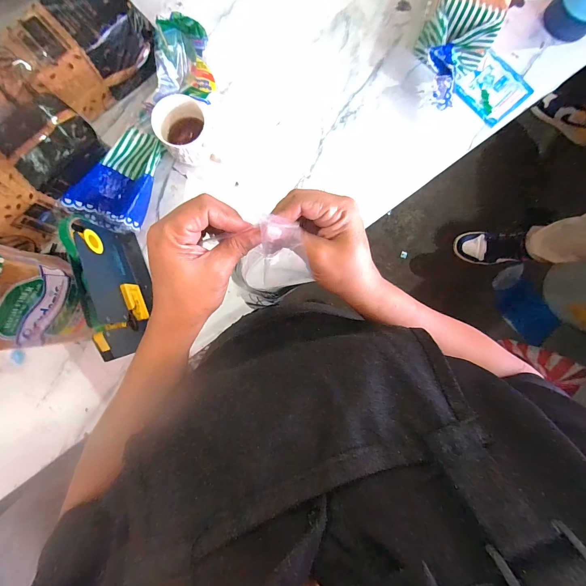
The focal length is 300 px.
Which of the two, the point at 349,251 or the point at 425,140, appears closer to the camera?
the point at 349,251

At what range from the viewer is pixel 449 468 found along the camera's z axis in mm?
159

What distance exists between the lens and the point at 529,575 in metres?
0.121

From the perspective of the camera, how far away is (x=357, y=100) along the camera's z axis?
0.575m

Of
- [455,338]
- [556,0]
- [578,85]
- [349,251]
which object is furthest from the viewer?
[578,85]

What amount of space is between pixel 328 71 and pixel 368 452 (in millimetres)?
666

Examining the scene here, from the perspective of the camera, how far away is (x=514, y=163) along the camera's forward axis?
100.2cm

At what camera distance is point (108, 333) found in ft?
1.363

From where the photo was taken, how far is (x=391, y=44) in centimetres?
57.5

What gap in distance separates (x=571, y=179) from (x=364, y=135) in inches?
26.92

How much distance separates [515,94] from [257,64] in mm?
489

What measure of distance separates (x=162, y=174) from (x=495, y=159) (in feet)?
3.626

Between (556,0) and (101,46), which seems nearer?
(101,46)

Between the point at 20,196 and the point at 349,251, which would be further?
the point at 20,196

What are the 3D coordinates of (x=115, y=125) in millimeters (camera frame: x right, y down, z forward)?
(-339, -320, 578)

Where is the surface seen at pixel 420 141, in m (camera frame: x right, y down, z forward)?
(0.239, -0.283, 0.567)

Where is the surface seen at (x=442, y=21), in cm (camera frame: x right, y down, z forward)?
(24.5, -44.6, 49.8)

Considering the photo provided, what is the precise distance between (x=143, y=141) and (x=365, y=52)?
1.464 ft

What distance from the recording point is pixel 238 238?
0.810 ft

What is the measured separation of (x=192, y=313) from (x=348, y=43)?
0.632m

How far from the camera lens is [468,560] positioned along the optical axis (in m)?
0.130

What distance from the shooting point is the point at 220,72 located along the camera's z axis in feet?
1.881

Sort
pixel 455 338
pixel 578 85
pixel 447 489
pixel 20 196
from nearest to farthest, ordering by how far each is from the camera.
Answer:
pixel 447 489
pixel 455 338
pixel 20 196
pixel 578 85
